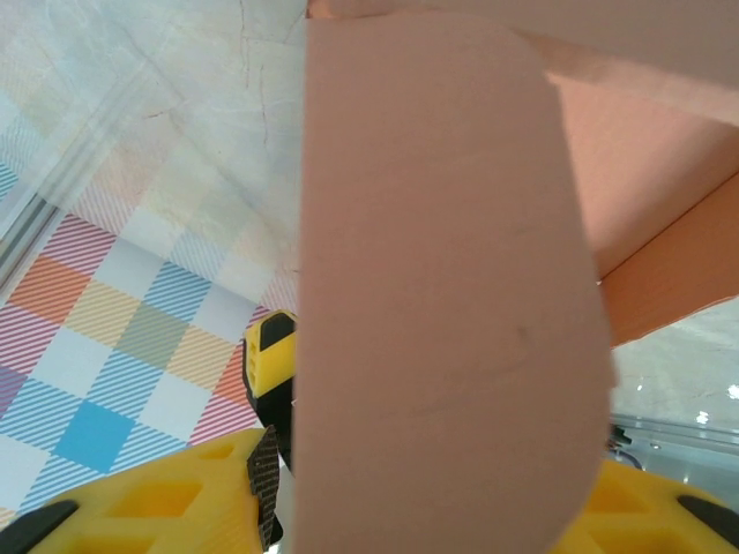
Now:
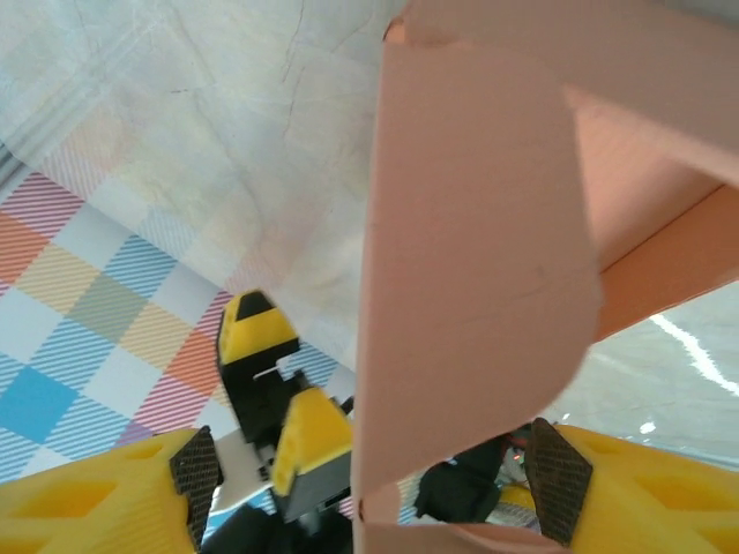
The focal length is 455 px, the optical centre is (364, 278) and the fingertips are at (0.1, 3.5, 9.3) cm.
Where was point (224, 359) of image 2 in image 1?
[255, 392]
